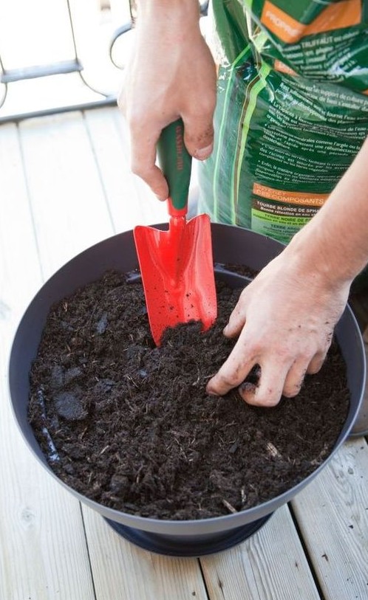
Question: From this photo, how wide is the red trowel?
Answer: ~3 inches.

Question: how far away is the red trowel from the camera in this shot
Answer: ~34 inches.

